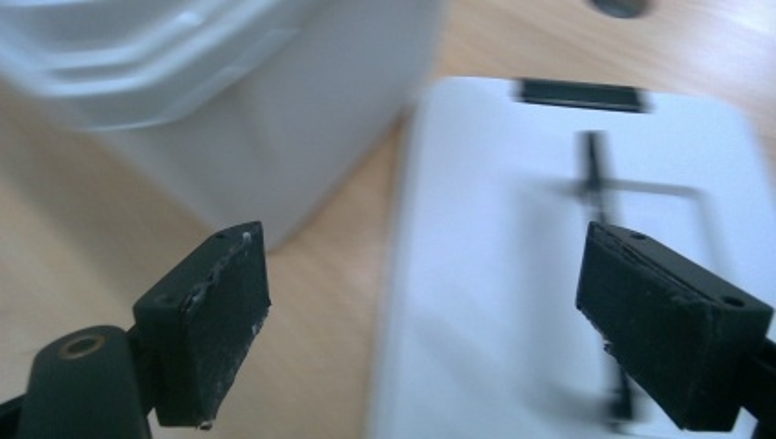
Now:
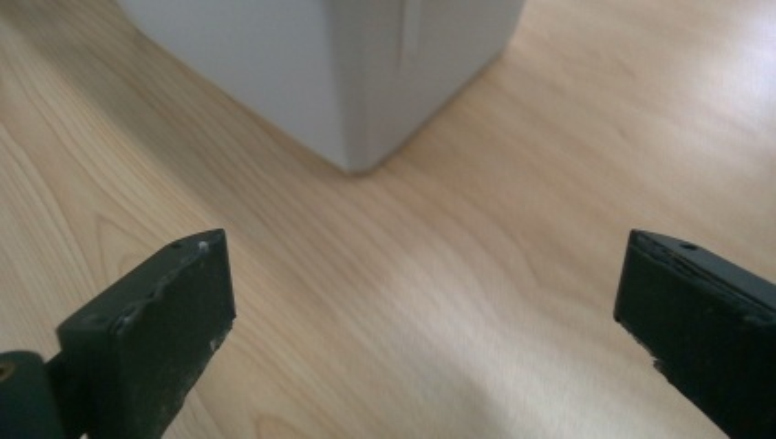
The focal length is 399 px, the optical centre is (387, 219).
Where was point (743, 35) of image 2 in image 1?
[673, 71]
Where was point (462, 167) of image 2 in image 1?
[374, 235]
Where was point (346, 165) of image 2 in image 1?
hidden
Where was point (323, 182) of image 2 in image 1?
hidden
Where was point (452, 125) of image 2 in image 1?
[369, 186]
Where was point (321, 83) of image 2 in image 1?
[200, 192]
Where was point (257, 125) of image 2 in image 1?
[171, 192]
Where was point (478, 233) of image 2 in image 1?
[384, 310]
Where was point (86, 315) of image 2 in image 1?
on the gripper
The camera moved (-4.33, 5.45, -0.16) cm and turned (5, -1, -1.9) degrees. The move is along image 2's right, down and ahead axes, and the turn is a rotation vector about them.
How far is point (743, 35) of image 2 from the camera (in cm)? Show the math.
In image 1: (673, 71)
Lens distortion: small
With the camera's turn undone = (673, 71) rotated by (-5, 1, 1.9) degrees = (680, 117)
Shift in y = 117 - 35 = 82 px
Pixels from centre = 117 - 219 = -102 px
Depth = (focal length · move down - pixels from centre · move ahead) / shift = (399 · 5.45 - (-102) · (-0.16)) / 82 = (2174.55 - 16.32) / 82 = 2158.23 / 82 = 26.3 cm
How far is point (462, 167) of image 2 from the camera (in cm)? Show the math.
In image 1: (374, 235)
Lens distortion: small
With the camera's turn undone = (374, 235) rotated by (-5, 1, 1.9) degrees = (380, 270)
Shift in y = 270 - 167 = 103 px
Pixels from centre = 270 - 219 = 51 px
Depth = (focal length · move down - pixels from centre · move ahead) / shift = (399 · 5.45 - 51 · (-0.16)) / 103 = (2174.55 - (-8.16)) / 103 = 2182.71 / 103 = 21.2 cm
